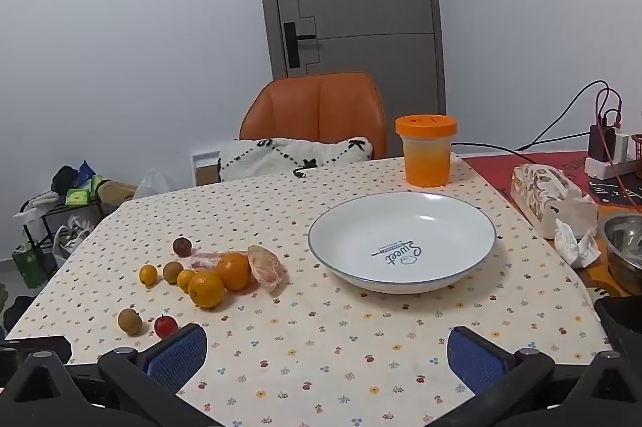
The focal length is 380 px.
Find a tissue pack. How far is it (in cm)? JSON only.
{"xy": [549, 202], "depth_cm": 39.5}
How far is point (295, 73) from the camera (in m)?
1.73
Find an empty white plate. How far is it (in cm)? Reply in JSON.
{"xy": [339, 237], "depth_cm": 44.6}
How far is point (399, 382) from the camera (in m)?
0.27
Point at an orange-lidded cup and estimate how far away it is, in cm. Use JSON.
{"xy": [425, 150], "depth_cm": 57.0}
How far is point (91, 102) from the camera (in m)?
1.67
